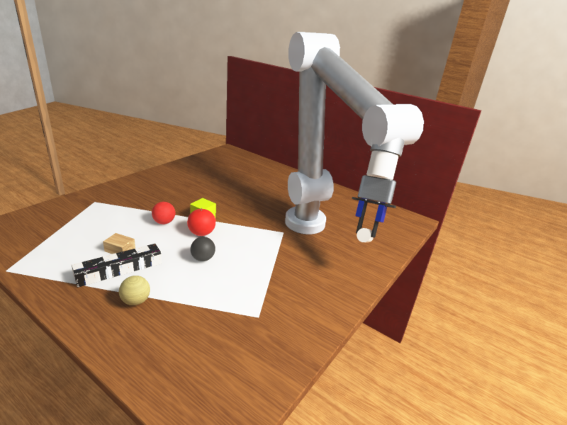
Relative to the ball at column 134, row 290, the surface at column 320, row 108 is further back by 24.9 cm.
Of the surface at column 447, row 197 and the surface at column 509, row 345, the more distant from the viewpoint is the surface at column 509, row 345.
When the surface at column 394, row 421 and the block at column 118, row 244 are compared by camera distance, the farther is the surface at column 394, row 421.
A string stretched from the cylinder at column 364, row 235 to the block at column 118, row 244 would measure 64.1 cm.
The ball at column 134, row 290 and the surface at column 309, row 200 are 55.5 cm apart.
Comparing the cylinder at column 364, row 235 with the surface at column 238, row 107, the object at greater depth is the surface at column 238, row 107.
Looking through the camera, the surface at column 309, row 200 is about 115.7 cm away.
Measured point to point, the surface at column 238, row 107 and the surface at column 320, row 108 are 73.4 cm apart.
